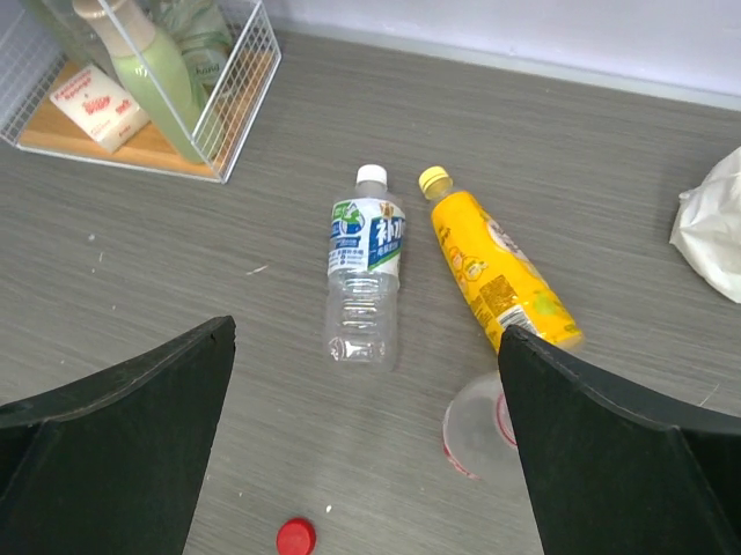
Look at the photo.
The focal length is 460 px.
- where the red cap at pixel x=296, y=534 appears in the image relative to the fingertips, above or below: below
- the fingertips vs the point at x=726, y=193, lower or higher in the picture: lower
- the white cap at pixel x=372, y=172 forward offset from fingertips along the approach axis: 28 centimetres
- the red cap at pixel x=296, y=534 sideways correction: 6 centimetres left
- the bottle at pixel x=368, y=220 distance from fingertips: 26 centimetres
